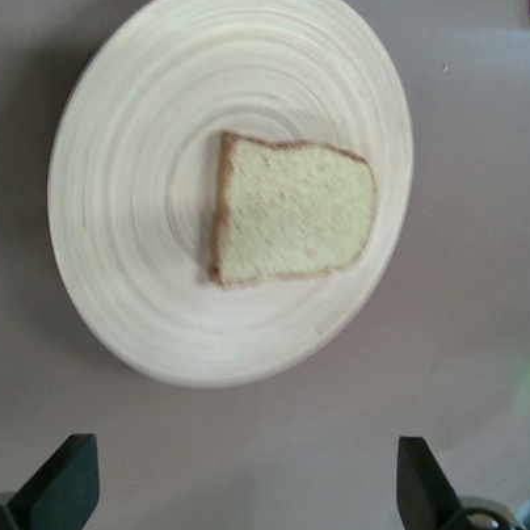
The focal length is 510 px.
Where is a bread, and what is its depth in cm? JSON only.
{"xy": [294, 217], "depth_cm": 41.5}
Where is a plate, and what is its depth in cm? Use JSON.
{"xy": [256, 53], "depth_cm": 36.1}
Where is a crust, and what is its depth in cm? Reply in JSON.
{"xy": [230, 138], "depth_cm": 37.4}
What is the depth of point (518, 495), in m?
1.045
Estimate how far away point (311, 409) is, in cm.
56.6
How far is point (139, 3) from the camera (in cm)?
33.0
